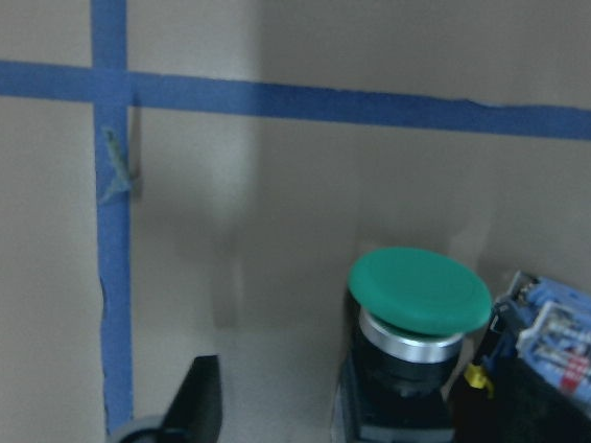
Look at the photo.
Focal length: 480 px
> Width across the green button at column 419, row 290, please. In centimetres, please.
3.9 centimetres.
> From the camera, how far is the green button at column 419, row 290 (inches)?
5.2 inches.
